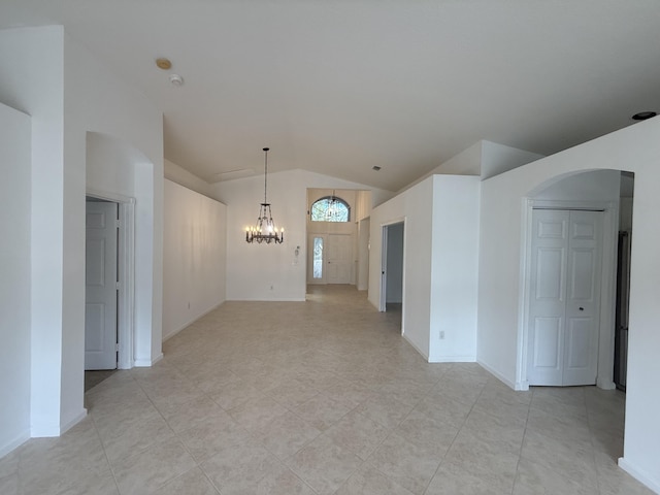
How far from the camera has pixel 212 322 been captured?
6184 millimetres

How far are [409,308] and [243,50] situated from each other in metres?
4.18

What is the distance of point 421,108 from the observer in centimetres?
374

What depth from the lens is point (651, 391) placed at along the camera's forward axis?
2.06 meters

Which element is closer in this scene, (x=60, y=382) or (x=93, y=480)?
(x=93, y=480)

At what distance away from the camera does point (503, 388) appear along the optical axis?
3.48 metres

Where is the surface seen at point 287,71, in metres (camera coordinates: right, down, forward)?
(-0.45, -1.85, 3.32)

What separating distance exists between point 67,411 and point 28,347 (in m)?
0.62

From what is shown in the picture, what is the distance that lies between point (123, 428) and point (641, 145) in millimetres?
4429

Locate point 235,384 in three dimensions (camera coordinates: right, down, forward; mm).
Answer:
(-1036, 1501, 3469)

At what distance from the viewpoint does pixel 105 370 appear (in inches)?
147

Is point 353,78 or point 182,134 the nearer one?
point 353,78

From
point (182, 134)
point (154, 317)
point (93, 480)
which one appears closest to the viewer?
point (93, 480)

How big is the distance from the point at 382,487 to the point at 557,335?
2764 millimetres

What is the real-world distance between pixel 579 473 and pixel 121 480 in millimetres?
3054

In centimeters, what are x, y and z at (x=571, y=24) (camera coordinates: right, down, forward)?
(168, -155, 219)

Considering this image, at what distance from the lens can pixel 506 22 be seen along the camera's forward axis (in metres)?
2.26

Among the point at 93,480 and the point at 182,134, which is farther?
the point at 182,134

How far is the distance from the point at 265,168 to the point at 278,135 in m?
2.46

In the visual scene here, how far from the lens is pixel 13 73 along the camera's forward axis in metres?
2.44

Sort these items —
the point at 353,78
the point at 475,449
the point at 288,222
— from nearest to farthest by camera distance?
1. the point at 475,449
2. the point at 353,78
3. the point at 288,222

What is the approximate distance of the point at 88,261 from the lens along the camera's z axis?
3.70 m

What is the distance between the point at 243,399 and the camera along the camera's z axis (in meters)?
3.13
